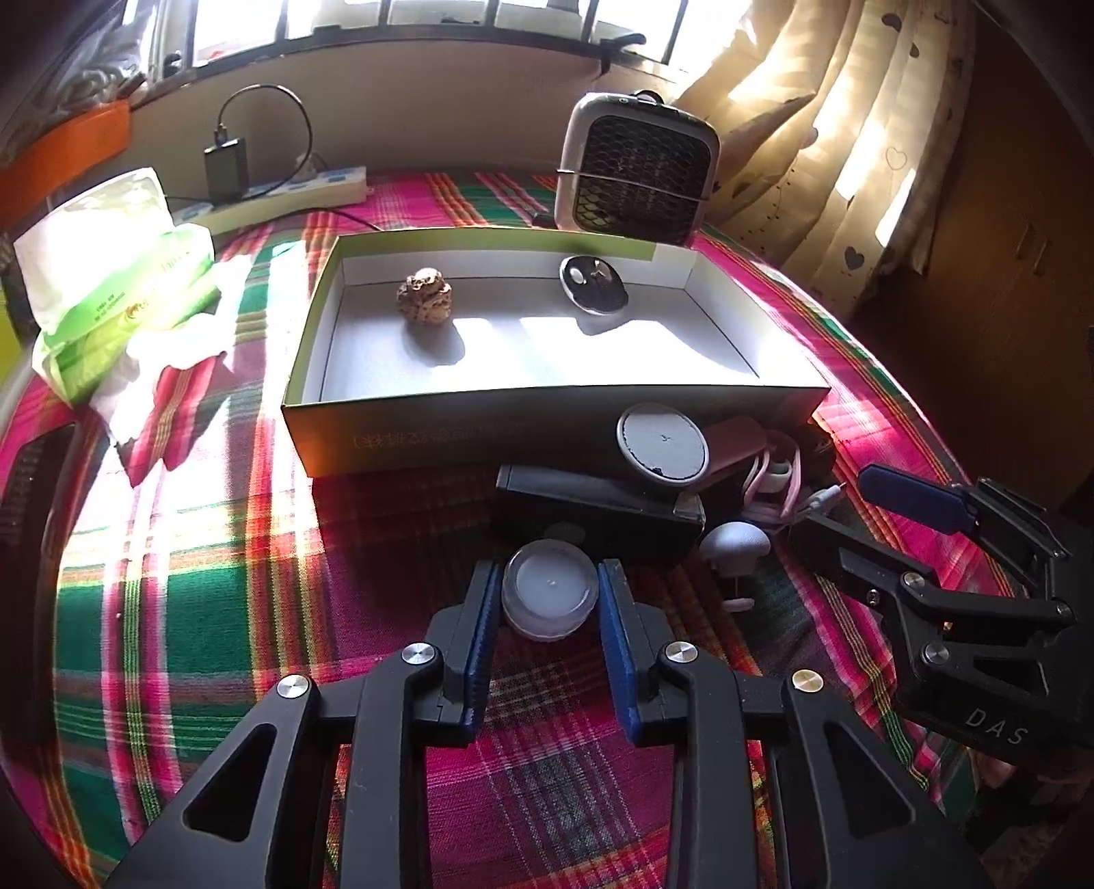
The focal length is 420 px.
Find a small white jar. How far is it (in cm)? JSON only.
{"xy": [549, 593], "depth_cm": 11.0}
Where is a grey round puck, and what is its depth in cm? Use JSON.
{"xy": [662, 445], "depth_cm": 13.4}
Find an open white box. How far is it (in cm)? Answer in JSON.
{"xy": [759, 401], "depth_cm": 16.7}
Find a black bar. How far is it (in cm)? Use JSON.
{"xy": [595, 510], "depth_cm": 12.1}
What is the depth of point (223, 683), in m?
0.087
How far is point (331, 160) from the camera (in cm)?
39.1
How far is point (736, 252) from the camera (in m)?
0.403
